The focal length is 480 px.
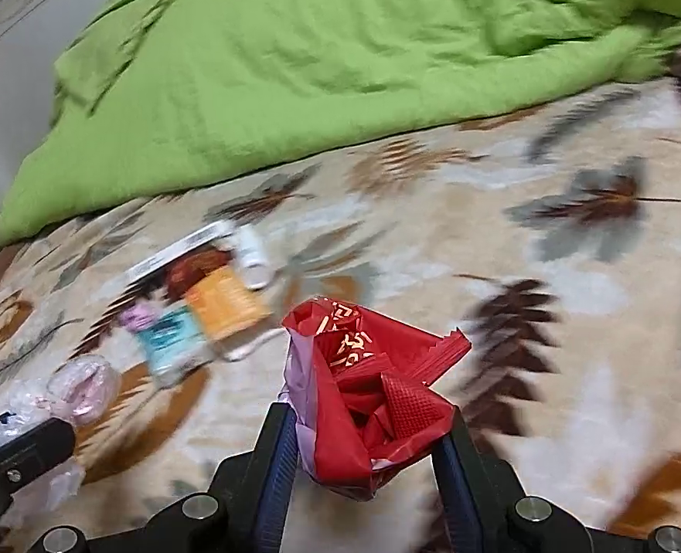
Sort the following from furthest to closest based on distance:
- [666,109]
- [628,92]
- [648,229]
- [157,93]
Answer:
[157,93], [628,92], [666,109], [648,229]

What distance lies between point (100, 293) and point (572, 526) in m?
0.524

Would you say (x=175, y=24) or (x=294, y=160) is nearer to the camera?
(x=294, y=160)

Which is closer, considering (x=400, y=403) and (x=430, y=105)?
(x=400, y=403)

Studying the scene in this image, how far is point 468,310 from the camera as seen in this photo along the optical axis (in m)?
0.301

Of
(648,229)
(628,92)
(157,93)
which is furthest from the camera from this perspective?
(157,93)

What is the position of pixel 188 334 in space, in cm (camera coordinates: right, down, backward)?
(-11.6, 4.4, -35.0)

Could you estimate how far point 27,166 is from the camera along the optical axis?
2.504ft

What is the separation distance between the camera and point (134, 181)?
0.671m

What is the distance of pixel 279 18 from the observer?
2.176 feet

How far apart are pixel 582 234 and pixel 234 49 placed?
0.582 metres

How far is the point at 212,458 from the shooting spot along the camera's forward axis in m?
0.266

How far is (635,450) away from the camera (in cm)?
18.4

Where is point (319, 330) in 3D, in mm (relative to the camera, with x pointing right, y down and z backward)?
(-6, 16, -138)

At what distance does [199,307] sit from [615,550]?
350mm

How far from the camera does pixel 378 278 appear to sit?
359 millimetres

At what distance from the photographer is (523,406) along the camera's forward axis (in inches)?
8.95

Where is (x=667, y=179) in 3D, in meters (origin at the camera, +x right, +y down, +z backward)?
(0.287, -0.089, -0.341)

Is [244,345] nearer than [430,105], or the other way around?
[244,345]

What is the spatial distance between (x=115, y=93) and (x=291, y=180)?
1.256 feet

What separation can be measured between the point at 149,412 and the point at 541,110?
0.540 m

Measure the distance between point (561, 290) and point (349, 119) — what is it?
397 millimetres

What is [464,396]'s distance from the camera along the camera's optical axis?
24.6 centimetres
